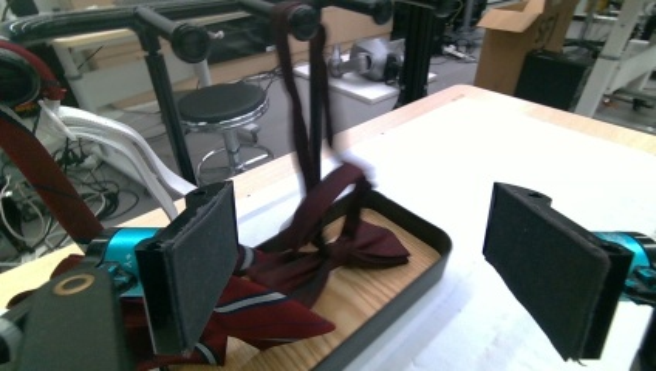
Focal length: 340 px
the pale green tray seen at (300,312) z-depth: No pale green tray in view.
